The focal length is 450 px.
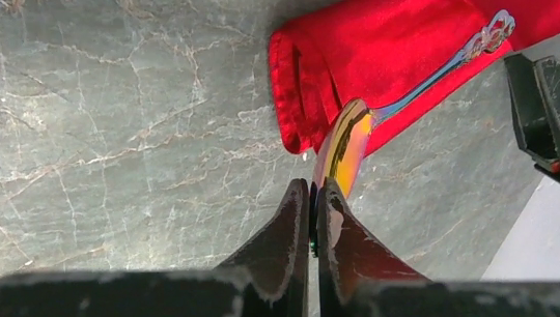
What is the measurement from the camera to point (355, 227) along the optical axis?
10.1cm

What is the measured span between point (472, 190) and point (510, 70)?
146mm

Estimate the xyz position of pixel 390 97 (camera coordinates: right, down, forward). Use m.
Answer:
(0.058, -0.032, 0.230)

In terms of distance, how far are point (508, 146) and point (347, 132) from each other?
14.62 inches

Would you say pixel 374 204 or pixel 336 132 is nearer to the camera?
pixel 336 132

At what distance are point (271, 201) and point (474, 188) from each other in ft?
0.897

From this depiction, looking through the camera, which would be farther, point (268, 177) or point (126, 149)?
point (268, 177)

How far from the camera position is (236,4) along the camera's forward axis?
185 mm

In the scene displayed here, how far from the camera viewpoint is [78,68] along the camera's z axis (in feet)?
0.538

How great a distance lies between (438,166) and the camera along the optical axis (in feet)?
1.220

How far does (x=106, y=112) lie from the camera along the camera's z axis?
179mm

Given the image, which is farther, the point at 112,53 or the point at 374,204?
the point at 374,204

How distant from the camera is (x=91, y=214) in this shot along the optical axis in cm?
20.1

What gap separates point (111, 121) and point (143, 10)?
0.046 metres

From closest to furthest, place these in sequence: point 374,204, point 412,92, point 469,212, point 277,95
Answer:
point 277,95 < point 412,92 < point 374,204 < point 469,212

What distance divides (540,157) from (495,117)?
65 millimetres

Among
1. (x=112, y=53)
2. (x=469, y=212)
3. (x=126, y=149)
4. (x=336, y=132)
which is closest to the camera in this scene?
(x=336, y=132)

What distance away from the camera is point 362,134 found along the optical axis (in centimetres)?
14.6

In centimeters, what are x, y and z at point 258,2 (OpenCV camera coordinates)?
(-0.9, -6.7, 19.0)

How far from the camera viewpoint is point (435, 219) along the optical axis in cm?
42.6

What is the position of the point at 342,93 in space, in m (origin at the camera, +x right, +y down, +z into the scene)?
(0.029, -0.030, 0.202)

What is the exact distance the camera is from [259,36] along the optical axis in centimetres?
20.0

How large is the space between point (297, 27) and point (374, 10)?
0.132 feet
